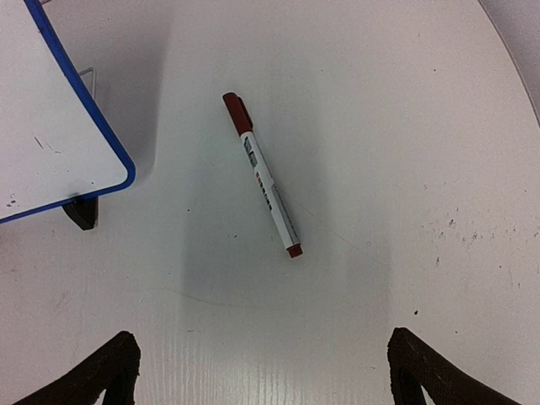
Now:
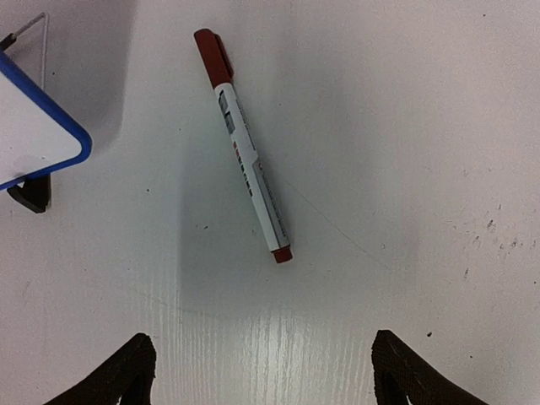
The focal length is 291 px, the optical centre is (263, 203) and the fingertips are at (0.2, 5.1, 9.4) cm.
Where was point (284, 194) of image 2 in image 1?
[294, 208]
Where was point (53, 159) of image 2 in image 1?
[101, 185]
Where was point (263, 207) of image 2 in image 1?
[280, 217]
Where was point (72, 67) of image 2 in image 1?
[117, 114]
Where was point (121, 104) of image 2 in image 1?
[154, 146]
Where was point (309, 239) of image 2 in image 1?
[313, 240]
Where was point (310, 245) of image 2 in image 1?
[315, 245]
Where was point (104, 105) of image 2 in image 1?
[141, 146]
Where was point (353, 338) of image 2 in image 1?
[354, 318]
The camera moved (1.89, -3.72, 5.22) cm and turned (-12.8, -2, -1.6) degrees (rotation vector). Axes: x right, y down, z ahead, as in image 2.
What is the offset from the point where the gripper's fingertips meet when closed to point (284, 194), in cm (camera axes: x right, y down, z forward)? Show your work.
In image 1: (294, 208)
Lens distortion: small
With the camera's turn undone = (294, 208) rotated by (12.8, 2, 1.6) degrees = (306, 143)
Shift in y = 143 − 194 = -51 px
Pixels from centre = 143 − 203 = -60 px
Depth = (focal length × move down − pixels from centre × move ahead) ÷ shift = (291 × (-3.72) − (-60) × 5.22) ÷ (-51) = (-1082.52 − (-313.2)) ÷ (-51) = -769.32 ÷ (-51) = 15.1 cm
Right of the camera = (x − centre x) × depth ÷ focal length = (284 − 263) × 15.1 ÷ 291 = 1.1 cm
Down from the camera = (y − centre y) × depth ÷ focal length = (194 − 203) × 15.1 ÷ 291 = -0.5 cm
From the fingertips = (right, down, depth) − fingertips = (1.1, -0.5, 15.1) − (0.2, 5.1, 9.4) = (0.9, -5.6, 5.7) cm
Is that point where the fingertips would close? no
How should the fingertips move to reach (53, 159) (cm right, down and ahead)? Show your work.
In image 1: (101, 185)
Lens distortion: too large to triangulate
Estimated depth ≈ 14.4 cm
Right of the camera ≈ -12.8 cm
Down from the camera ≈ -2.7 cm
From the fingertips = (right, down, depth) − fingertips = (-12.8, -2.7, 14.4) − (0.2, 5.1, 9.4) = (-13.0, -7.8, 5.0) cm
Is that point where the fingertips would close? no
